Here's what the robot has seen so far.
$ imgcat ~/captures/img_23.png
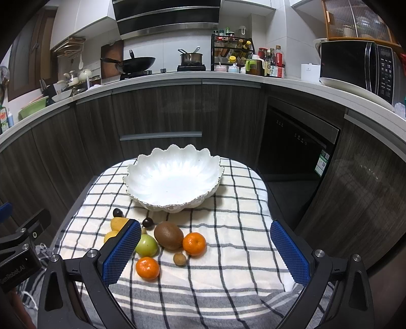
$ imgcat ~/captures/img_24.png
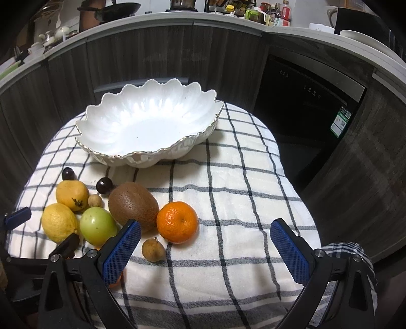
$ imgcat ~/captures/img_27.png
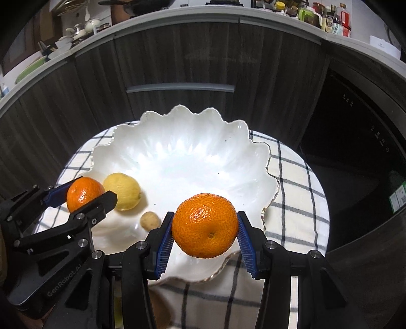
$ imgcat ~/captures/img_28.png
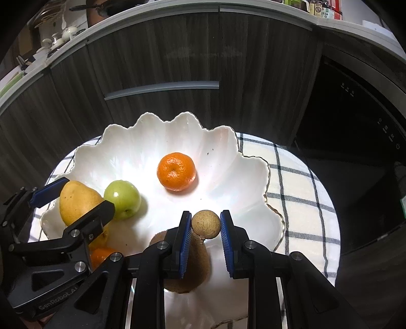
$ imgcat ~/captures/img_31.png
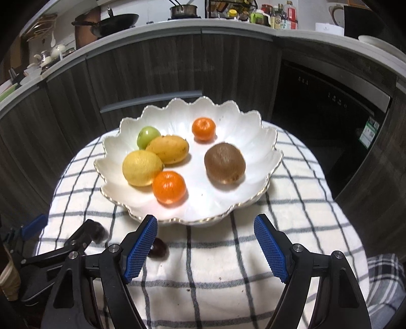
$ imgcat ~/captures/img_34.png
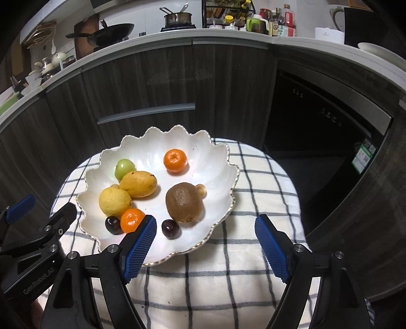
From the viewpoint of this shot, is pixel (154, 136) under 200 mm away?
No.
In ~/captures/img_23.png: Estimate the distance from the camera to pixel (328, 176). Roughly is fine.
386 mm.
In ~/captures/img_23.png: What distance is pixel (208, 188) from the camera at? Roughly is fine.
444 mm.
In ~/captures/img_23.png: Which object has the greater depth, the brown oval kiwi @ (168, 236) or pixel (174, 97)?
Pixel (174, 97).
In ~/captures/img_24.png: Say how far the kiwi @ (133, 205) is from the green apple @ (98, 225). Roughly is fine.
50 mm.
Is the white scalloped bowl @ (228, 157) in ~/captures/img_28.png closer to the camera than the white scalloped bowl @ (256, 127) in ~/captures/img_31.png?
Yes.
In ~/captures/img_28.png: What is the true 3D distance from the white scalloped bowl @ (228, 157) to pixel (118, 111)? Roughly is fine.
787 mm.
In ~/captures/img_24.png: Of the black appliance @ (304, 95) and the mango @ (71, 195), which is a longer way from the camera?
The black appliance.
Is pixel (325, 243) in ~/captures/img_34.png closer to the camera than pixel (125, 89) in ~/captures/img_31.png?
Yes.
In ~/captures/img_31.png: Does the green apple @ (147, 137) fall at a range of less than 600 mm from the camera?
Yes.
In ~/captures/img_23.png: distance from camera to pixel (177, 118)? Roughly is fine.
929 mm.
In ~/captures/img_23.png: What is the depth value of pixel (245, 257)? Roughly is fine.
282 mm.
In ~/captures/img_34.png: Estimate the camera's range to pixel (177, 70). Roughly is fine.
604 mm.
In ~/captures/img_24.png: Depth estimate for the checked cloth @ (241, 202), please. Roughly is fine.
218 mm.
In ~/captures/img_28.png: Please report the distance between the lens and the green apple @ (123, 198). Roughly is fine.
155 mm.
